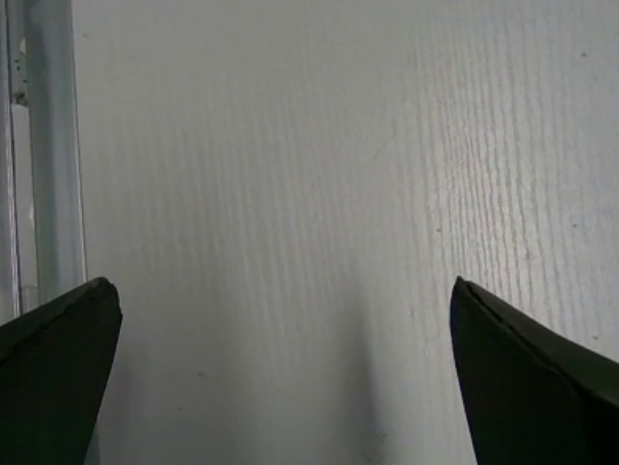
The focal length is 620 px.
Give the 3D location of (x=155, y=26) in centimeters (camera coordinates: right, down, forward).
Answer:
(-6.1, -8.2, 24.2)

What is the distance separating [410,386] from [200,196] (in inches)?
4.13

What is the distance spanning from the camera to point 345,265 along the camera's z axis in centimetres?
22.9

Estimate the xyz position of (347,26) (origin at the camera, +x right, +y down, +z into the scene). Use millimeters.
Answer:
(15, -80, 238)

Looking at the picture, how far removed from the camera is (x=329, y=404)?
224 mm

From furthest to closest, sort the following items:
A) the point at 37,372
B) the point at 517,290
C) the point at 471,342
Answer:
the point at 517,290 > the point at 471,342 > the point at 37,372

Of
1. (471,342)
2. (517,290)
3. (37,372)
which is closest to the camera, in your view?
(37,372)

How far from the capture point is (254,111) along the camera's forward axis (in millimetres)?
237

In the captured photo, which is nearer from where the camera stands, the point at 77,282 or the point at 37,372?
the point at 37,372

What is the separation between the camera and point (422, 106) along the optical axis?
0.766 ft

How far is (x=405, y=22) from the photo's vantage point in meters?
0.237

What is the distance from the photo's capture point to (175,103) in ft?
0.783

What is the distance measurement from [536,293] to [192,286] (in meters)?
0.126

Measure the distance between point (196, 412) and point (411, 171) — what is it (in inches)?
4.71

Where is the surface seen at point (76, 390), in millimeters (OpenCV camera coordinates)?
(-47, 32, 125)

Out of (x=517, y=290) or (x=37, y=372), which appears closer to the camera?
(x=37, y=372)

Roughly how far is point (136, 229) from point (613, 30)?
197 millimetres

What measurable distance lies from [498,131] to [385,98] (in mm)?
44

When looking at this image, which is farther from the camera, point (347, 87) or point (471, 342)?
point (347, 87)

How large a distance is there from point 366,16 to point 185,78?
2.92 inches

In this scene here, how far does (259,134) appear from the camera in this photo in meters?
0.236

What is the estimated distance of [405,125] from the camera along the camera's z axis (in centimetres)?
23.3

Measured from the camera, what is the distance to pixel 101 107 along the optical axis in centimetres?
24.0
